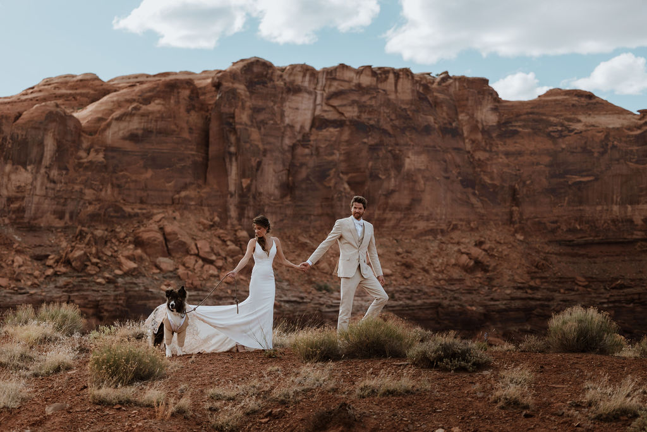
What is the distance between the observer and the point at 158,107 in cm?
2631

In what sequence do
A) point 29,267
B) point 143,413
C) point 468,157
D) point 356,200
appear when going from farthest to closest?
point 468,157
point 29,267
point 356,200
point 143,413

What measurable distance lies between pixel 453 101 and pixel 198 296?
68.7ft

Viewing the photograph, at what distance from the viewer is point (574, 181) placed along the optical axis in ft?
112

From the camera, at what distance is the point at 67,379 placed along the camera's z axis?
7.16m

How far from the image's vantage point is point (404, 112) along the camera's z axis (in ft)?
107

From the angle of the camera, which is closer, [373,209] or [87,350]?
[87,350]

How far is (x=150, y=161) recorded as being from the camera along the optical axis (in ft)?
85.1

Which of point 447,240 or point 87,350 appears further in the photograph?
point 447,240

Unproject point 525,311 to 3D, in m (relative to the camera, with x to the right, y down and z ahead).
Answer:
(9.63, 4.55, 27.42)

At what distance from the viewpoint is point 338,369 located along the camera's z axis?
6.87 meters

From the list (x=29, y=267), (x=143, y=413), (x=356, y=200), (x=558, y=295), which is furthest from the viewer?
(x=558, y=295)

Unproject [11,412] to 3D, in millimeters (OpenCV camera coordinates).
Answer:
(-3267, 2059, 6020)

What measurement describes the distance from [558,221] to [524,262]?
4506mm

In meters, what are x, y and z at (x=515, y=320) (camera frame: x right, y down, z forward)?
(8.99, 4.88, 26.92)

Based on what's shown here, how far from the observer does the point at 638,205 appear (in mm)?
33594

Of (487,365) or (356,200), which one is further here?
(356,200)

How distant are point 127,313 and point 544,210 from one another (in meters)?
24.5

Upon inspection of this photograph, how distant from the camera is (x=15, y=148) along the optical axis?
72.9 ft

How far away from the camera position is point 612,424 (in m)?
5.10

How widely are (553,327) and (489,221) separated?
82.9ft

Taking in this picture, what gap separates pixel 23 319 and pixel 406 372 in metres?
9.70

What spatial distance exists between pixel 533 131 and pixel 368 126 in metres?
11.1
